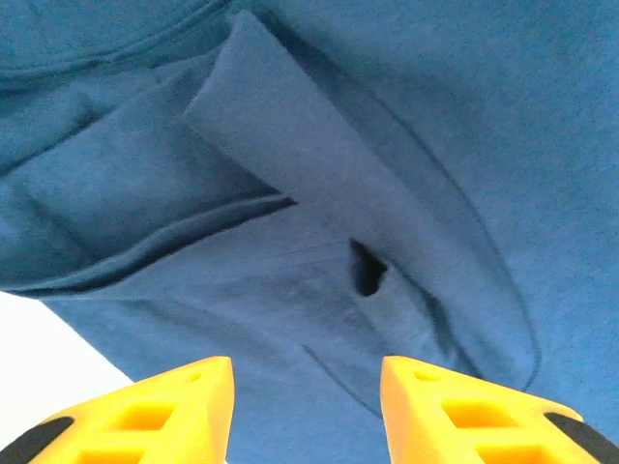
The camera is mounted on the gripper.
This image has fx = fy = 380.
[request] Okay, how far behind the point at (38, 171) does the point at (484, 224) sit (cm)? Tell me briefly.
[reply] Depth difference is 2.6 centimeters.
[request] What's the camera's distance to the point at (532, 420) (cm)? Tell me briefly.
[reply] Somewhere near 6.2 centimeters.
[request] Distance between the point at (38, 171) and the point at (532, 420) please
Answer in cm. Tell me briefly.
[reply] Roughly 13.4 centimeters.
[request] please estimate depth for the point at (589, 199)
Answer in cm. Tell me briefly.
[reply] Somewhere near 13.3 centimeters.
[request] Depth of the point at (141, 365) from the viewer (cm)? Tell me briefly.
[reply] I'd estimate 15.6 centimeters.
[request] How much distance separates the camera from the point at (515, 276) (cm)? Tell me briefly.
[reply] Around 14.1 centimeters.
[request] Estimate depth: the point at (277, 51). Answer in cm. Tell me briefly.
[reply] It's roughly 9.7 centimeters from the lens.
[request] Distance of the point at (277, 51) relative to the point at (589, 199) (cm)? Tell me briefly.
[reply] Looks like 11.9 centimeters.
